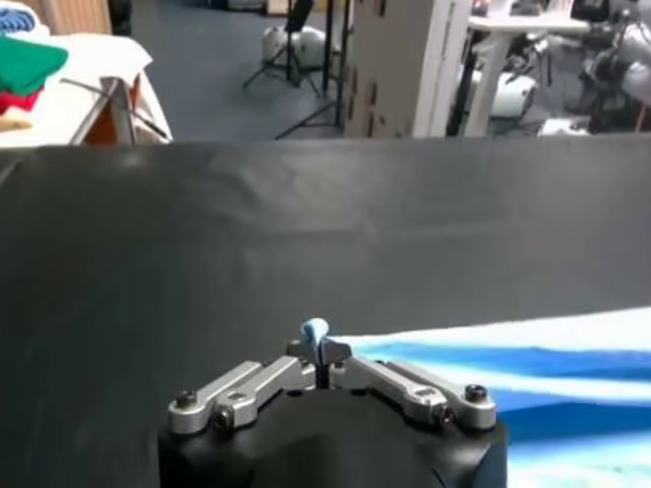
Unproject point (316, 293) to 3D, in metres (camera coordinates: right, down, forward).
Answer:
(-0.008, 0.038, 0.338)

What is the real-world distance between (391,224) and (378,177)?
90mm

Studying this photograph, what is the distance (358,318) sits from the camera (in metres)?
0.32

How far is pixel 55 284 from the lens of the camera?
0.32 metres

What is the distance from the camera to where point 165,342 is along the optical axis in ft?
0.95

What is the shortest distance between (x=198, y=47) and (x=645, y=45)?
3414 mm

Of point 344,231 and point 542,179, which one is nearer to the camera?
point 344,231

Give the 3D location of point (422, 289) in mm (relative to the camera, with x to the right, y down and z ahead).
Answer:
(76, 36, 350)

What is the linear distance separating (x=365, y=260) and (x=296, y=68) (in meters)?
3.28

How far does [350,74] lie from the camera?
187.3 cm

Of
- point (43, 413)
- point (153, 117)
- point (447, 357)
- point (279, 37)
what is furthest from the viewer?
point (279, 37)

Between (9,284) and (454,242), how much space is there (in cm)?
37.0

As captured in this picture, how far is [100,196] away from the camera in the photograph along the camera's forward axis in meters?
0.42

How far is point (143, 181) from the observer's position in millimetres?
448

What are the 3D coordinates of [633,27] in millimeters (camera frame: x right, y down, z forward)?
(1043, -735, 1528)

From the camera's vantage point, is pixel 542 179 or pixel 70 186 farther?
pixel 542 179

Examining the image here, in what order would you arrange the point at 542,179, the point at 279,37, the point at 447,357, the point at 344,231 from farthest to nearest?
the point at 279,37, the point at 542,179, the point at 344,231, the point at 447,357

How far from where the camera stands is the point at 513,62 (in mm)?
2117

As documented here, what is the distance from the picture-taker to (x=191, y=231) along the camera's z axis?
38.7 centimetres

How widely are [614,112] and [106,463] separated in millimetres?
2512

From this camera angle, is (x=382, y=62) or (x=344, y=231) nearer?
(x=344, y=231)

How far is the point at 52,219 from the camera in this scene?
38.5 cm

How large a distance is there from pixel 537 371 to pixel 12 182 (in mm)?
505
